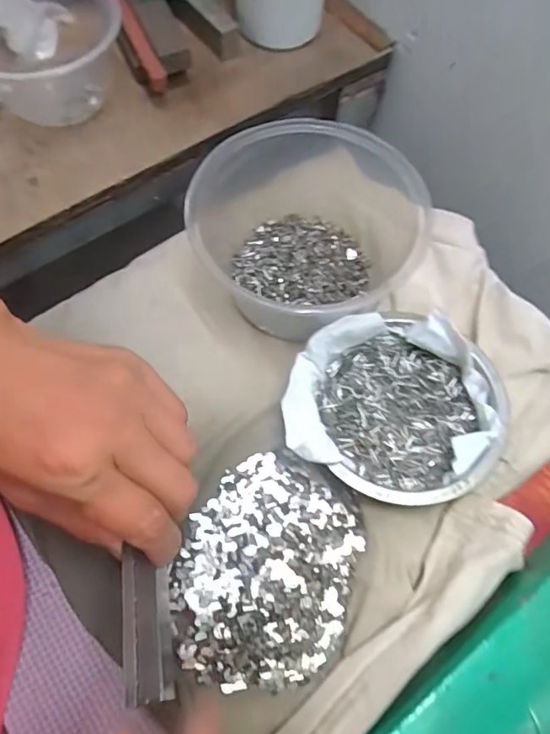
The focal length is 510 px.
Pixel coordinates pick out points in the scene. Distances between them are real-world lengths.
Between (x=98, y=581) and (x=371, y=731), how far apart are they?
6.34 inches

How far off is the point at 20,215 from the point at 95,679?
0.952 ft

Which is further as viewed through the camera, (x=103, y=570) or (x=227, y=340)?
(x=227, y=340)

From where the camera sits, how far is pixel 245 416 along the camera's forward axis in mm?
327

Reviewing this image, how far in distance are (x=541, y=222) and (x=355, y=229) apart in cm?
32.8

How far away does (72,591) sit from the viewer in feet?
0.953

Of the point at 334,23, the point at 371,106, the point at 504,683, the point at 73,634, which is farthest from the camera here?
the point at 371,106

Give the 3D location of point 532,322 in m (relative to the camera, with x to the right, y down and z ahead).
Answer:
(0.170, -0.029, 0.341)

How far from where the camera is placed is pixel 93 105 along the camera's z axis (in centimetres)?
38.9

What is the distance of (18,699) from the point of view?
264 mm

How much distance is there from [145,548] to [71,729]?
0.132 m

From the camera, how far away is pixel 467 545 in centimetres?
28.1

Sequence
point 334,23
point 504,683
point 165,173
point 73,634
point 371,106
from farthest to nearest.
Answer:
point 371,106
point 334,23
point 165,173
point 73,634
point 504,683

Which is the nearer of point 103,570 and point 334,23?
point 103,570

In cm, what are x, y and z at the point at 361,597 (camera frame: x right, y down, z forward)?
(4.7, 12.6, 28.0)

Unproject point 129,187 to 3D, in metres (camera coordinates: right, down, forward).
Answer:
(-0.108, -0.132, 0.381)

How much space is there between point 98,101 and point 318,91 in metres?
0.172

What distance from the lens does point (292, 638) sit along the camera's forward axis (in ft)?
0.877

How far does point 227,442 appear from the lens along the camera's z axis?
0.319 m

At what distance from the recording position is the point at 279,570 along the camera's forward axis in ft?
0.921

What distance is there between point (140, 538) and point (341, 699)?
128mm

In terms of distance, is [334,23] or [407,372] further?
[334,23]

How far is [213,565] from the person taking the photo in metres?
0.287
